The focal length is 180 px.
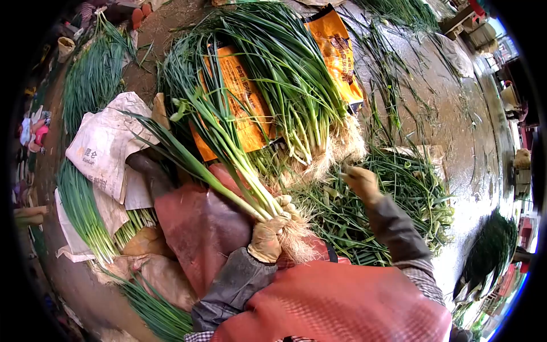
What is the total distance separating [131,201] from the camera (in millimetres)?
614

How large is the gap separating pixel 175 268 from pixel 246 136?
0.63 meters

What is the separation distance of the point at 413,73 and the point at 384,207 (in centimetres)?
112.5

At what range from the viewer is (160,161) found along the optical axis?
64.6 cm

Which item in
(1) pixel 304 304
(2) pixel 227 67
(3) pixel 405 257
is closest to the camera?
(1) pixel 304 304

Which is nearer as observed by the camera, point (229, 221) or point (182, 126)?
point (229, 221)

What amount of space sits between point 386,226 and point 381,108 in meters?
0.69

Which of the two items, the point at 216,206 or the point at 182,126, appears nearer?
the point at 216,206

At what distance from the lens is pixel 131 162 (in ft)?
1.76

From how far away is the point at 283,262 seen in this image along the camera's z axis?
37.3cm

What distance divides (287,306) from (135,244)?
2.534 feet

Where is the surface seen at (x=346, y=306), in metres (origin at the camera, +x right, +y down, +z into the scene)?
(0.097, 0.192, 0.181)

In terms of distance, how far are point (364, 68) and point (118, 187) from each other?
1.36 m

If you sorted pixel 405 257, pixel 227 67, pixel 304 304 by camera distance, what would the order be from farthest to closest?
pixel 227 67
pixel 405 257
pixel 304 304

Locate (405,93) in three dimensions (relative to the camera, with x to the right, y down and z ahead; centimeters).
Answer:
(78.9, -48.9, 79.4)

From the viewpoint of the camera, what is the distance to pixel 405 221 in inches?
13.24

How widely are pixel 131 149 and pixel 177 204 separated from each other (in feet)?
1.21

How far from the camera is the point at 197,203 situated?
37.0 cm

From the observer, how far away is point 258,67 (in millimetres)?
530

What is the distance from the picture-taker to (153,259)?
573 millimetres

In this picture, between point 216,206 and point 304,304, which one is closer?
point 304,304

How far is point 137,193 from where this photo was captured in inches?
24.77

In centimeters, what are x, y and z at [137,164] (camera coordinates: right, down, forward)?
(-58.7, -3.2, 55.7)
